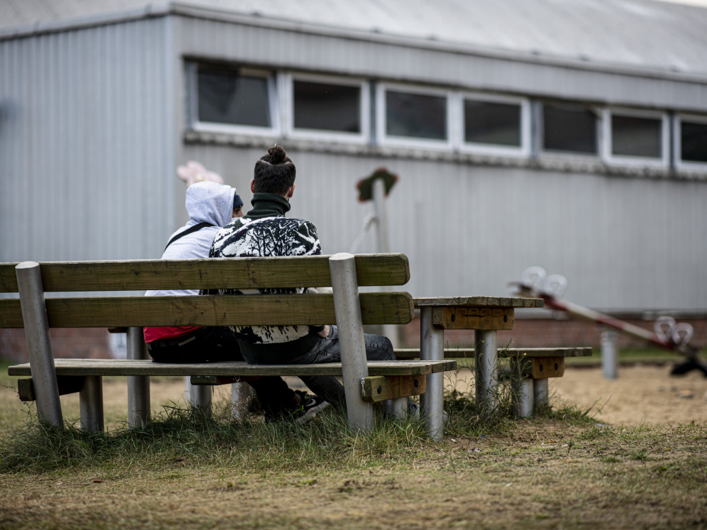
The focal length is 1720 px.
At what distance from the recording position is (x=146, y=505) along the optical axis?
6.50 metres

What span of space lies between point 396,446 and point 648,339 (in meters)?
17.5

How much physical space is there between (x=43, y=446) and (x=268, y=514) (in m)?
2.93

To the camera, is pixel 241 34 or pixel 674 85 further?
pixel 674 85

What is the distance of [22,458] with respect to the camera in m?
8.65

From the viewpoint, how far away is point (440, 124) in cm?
2699

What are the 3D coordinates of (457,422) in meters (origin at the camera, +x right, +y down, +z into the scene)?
(0.55, 0.83, 9.08)

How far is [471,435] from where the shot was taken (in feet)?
29.0

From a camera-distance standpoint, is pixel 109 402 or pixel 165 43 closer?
pixel 109 402

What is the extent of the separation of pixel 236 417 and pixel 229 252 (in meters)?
1.55

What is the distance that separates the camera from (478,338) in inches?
372

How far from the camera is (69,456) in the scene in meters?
8.62

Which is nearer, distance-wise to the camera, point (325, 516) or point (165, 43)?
point (325, 516)

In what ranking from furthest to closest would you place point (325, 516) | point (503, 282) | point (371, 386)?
point (503, 282) > point (371, 386) > point (325, 516)

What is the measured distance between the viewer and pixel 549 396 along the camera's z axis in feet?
34.6

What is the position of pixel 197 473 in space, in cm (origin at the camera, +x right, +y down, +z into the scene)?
(-70, 93, 769)

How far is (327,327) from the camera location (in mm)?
8609

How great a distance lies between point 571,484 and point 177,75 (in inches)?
681

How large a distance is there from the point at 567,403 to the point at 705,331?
19.0m

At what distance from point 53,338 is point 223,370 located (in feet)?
57.3

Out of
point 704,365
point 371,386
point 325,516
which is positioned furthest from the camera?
point 704,365

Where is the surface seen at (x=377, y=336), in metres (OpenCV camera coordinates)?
(0.12, 0.37, 8.76)

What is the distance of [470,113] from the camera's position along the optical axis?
27.3 m
